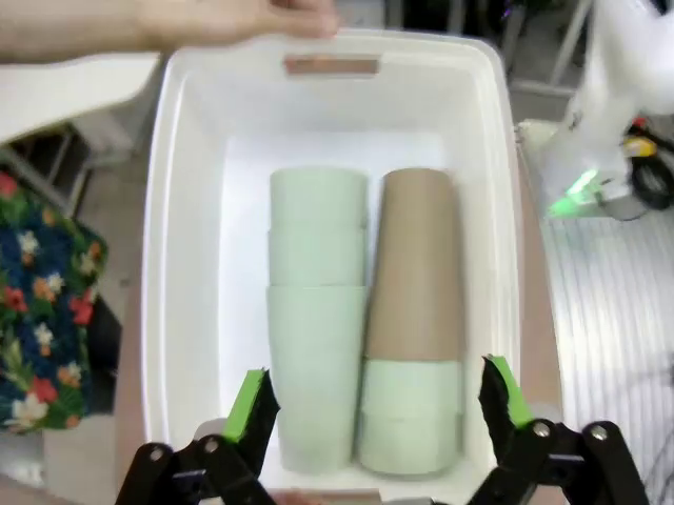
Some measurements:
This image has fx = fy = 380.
**Where along the depth axis is the spot at column 286, row 156, counting from the camera?**
About 14.1 inches

**In this picture, how far from the camera is the spot at column 634, row 266?**
About 23.6 inches

**Find the distance between the spot at column 286, row 365 and the camera.**
About 10.6 inches

